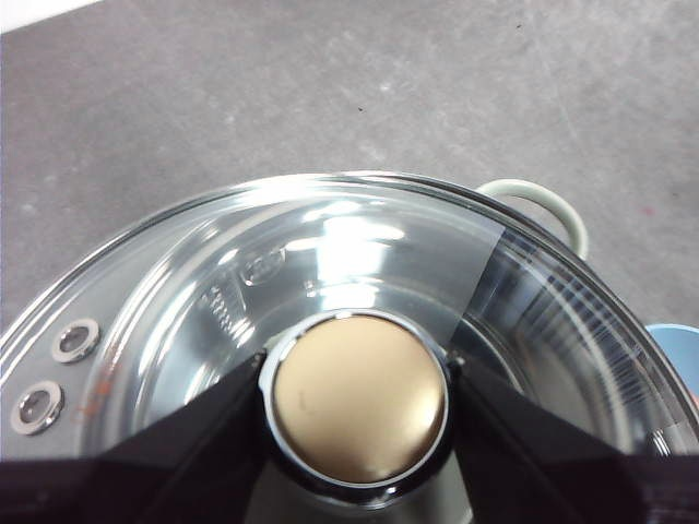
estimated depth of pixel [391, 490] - 9.5 centimeters
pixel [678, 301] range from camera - 38.9 centimeters
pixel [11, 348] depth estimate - 15.9 centimeters
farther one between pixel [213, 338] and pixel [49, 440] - pixel [213, 338]
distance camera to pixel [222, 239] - 18.6 centimeters
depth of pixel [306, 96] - 48.3 centimeters
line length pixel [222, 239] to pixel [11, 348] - 7.5 centimeters
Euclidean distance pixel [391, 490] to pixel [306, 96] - 44.3 centimeters
